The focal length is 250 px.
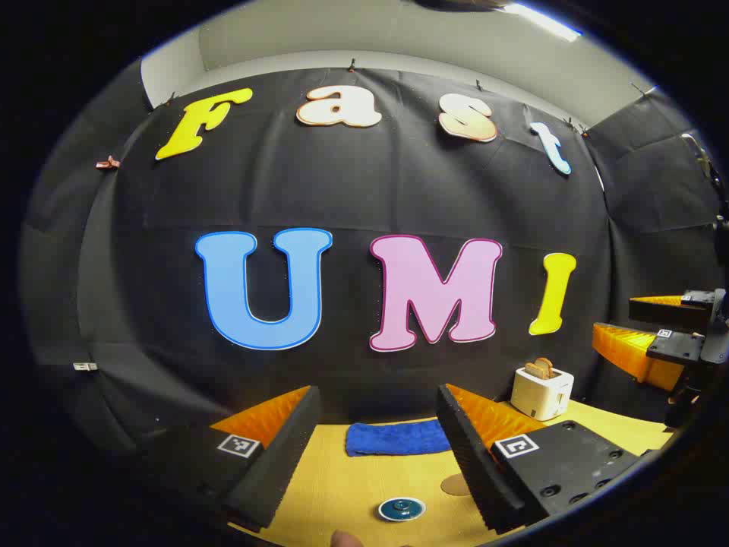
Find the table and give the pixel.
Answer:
(342,487)

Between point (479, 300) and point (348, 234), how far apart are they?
0.642ft

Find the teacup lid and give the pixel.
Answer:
(402, 507)

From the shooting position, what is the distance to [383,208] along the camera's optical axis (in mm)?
282

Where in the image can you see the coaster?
[456, 484]

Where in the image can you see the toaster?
(541,390)

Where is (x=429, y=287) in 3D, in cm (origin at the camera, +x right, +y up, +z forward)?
(7.9, -2.0, 28.6)

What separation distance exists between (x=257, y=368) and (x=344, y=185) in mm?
293

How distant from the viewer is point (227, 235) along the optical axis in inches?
10.33

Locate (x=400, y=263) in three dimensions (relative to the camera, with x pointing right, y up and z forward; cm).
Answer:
(4.3, 1.4, 28.3)

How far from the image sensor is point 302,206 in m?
0.274

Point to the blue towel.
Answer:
(397,439)

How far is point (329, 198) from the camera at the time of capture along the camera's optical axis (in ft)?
0.910

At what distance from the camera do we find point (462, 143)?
0.299 meters

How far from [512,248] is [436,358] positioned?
0.688 feet

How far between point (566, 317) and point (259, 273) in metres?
0.495

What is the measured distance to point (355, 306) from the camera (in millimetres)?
282

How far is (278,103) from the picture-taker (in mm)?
278

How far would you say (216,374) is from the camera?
0.905 ft
